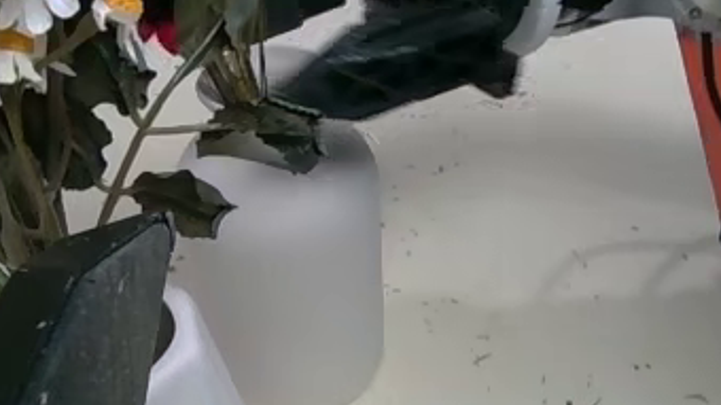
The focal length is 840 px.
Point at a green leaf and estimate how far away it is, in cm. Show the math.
Pixel: (181, 194)
Edge pixels: (143, 174), (217, 224)
Span in the image = sqrt((217 - 143)^2 + (224 - 174)^2) = 89 px
Real span ≈ 1.8 cm
Distance from the camera = focal length * real span / span in the image = 840 * 1.8 / 89 = 17.0 cm
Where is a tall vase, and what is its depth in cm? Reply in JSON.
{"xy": [285, 285], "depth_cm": 29.0}
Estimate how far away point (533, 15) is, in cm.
28.9
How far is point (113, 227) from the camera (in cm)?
9.6
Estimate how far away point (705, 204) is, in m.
0.44
